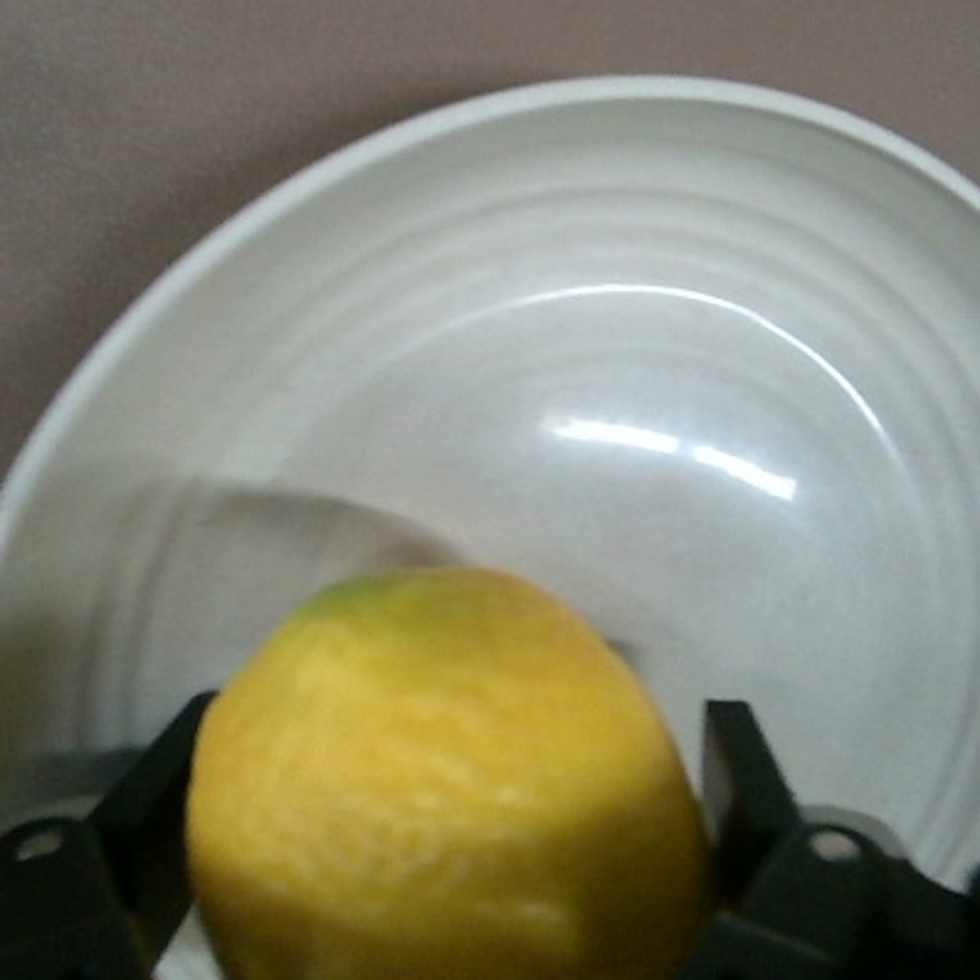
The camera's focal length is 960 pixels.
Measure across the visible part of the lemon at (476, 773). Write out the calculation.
Actual span ≈ 6.0 cm
Opposite edges: (193, 773), (685, 773)
Span in pixels = 685 - 193 = 492 px
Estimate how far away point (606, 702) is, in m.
0.117
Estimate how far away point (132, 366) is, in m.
0.116
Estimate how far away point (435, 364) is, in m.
0.144
